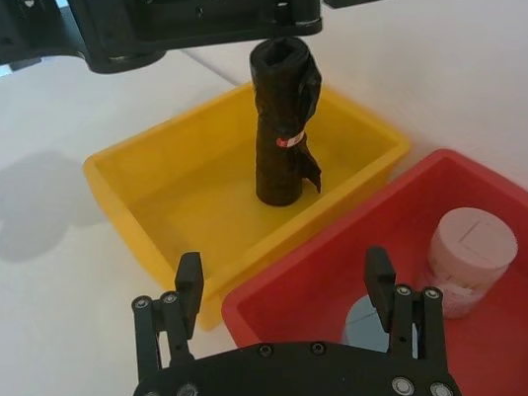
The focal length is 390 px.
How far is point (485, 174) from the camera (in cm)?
31.5
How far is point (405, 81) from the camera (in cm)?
34.3
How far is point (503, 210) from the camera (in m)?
0.308
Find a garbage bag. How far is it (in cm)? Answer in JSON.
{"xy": [285, 129], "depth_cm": 30.7}
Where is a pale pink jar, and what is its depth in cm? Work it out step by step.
Location: (473, 252)
Edges: (434, 233), (493, 286)
Span in pixels = sqrt((493 - 434)**2 + (286 - 233)**2) = 79 px
Physical span ~ 5.1 cm
Depth = focal length * physical span / span in pixels = 390 * 5.1 / 79 = 25.2 cm
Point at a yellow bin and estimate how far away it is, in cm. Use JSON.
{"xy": [159, 189], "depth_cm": 39.9}
